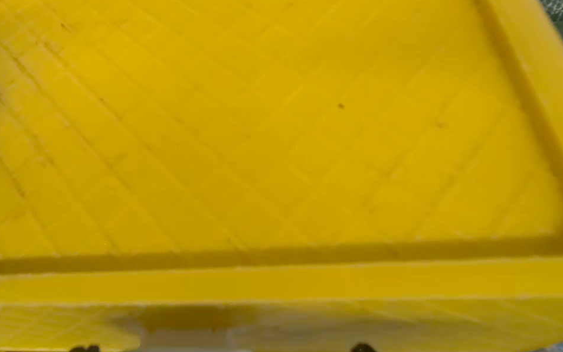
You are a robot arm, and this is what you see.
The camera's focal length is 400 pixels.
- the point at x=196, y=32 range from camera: 11.1 cm
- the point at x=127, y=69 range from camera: 10.7 cm
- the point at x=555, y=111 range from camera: 8.6 cm
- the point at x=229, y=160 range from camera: 9.0 cm
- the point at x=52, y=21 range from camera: 11.9 cm
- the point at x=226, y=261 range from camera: 8.0 cm
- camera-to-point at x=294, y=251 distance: 8.0 cm
